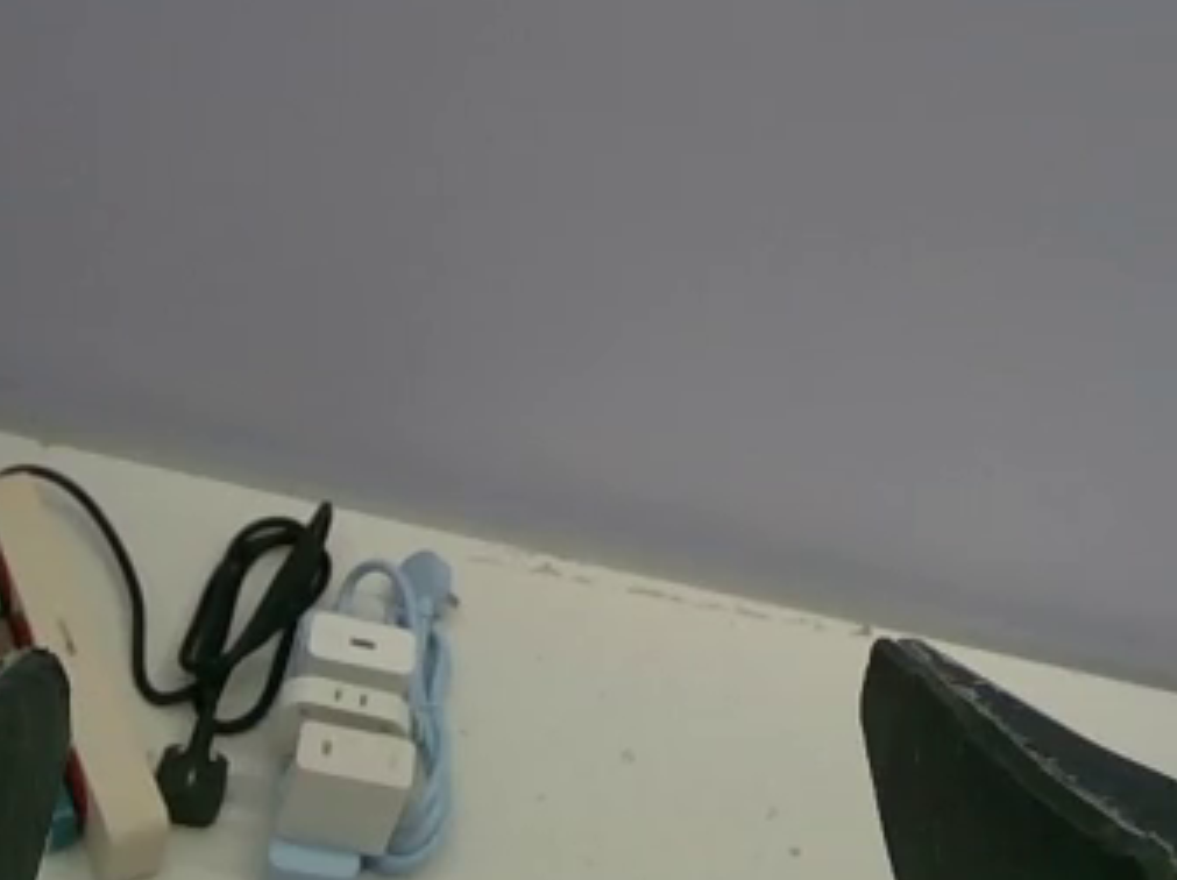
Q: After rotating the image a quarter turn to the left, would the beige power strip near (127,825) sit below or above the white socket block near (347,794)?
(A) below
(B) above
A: A
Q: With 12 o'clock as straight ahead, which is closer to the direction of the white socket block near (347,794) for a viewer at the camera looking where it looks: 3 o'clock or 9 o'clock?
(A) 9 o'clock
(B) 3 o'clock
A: A
